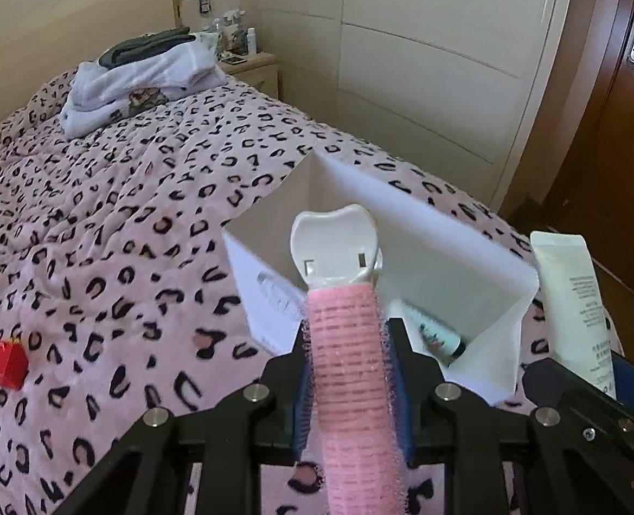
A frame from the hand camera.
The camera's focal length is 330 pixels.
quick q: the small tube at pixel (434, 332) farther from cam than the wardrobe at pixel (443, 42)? no
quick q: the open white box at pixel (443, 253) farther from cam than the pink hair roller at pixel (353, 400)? yes
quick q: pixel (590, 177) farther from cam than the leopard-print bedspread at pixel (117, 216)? yes
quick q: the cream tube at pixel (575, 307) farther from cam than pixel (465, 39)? no
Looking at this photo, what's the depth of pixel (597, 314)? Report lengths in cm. 9.6
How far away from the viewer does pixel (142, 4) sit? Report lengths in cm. 110.6
